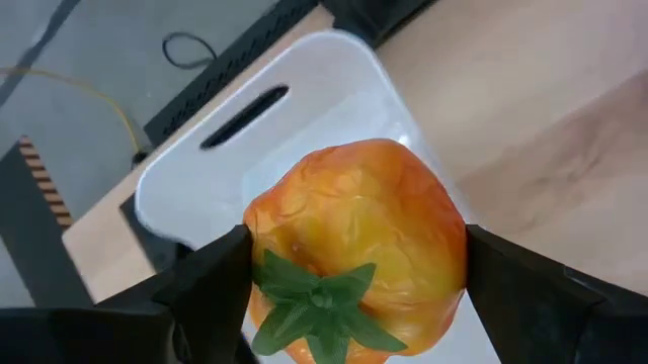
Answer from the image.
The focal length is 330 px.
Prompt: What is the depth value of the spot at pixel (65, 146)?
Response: 1.488m.

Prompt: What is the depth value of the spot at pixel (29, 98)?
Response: 1.542m.

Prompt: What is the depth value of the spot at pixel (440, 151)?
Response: 0.196m.

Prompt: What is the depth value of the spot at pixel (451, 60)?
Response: 0.190m.

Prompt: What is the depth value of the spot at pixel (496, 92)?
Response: 0.184m.

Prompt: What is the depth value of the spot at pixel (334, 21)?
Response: 0.184m.

